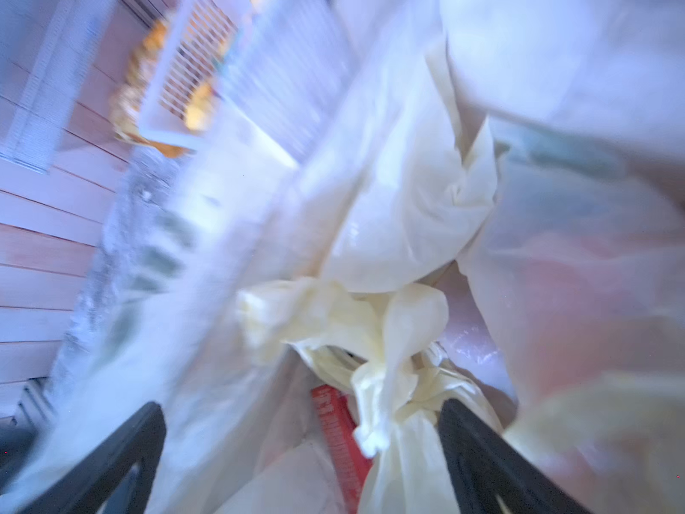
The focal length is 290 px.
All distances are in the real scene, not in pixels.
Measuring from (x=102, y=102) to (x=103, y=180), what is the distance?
142mm

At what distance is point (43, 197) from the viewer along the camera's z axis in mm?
449

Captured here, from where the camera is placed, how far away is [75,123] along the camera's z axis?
465 millimetres

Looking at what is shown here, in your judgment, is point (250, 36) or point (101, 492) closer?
point (101, 492)

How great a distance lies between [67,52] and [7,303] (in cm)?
42.3

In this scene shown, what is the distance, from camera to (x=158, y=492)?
16.8cm

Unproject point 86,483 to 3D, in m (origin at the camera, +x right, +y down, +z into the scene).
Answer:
(-0.056, 0.046, 0.056)

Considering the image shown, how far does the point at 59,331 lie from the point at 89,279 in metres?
0.152

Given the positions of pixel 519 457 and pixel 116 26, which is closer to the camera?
pixel 519 457

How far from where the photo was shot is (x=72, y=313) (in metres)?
0.483

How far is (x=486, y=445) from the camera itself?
0.260 feet

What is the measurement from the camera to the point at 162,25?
0.445 m

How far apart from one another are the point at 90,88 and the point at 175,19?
27.8 centimetres

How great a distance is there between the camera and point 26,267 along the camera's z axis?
0.451 meters

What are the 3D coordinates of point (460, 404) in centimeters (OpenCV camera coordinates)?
(3.5, 4.2, 9.4)

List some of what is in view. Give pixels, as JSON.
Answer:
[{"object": "knot", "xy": [392, 339]}]

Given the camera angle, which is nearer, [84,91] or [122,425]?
[122,425]

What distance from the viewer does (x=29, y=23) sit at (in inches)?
13.70
